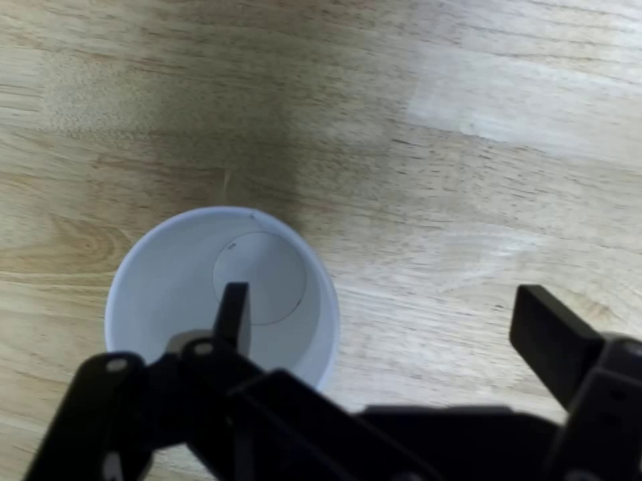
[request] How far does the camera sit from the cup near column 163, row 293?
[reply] 0.22 m
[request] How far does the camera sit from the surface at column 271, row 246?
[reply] 0.31 m
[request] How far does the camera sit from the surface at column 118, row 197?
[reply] 0.31 m
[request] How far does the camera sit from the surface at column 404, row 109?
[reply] 0.31 m
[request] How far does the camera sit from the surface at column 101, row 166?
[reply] 0.31 m
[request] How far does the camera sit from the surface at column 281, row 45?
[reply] 0.31 m
